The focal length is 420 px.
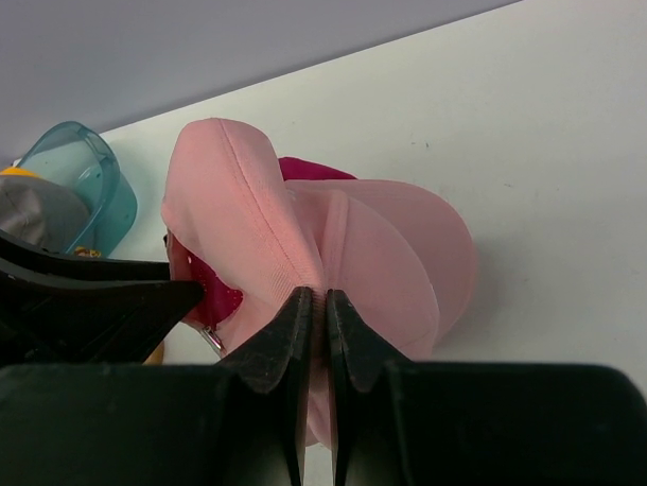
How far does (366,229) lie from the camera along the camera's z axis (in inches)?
7.72

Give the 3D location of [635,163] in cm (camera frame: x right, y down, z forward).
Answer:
(29.9, -7.6, 39.6)

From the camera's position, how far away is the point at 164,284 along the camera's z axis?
0.24m

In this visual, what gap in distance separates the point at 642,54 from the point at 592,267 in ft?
0.77

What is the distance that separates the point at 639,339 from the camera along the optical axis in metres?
0.35

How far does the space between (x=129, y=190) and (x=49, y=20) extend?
0.24m

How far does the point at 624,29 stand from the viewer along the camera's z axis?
439mm

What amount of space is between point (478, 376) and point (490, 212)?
1.439 ft

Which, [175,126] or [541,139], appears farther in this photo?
[175,126]

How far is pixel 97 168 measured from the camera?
28.56 inches

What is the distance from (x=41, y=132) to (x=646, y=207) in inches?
36.58

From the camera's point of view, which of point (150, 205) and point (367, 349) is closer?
point (367, 349)

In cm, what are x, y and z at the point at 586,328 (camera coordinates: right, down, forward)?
(23.5, 7.6, 37.3)

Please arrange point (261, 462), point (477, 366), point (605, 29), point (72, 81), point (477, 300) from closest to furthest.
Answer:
1. point (477, 366)
2. point (261, 462)
3. point (477, 300)
4. point (605, 29)
5. point (72, 81)

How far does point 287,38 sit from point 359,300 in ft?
1.62

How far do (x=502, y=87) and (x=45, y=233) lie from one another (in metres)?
0.63

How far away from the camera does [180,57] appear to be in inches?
23.35

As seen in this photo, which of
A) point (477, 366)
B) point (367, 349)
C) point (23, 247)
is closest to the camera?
point (477, 366)

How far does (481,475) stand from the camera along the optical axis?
29mm

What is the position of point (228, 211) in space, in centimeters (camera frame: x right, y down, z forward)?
(-4.1, -1.3, 17.8)

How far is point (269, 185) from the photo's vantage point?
0.17m

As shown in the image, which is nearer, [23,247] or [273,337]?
[273,337]

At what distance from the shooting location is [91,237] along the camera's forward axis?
1.961ft
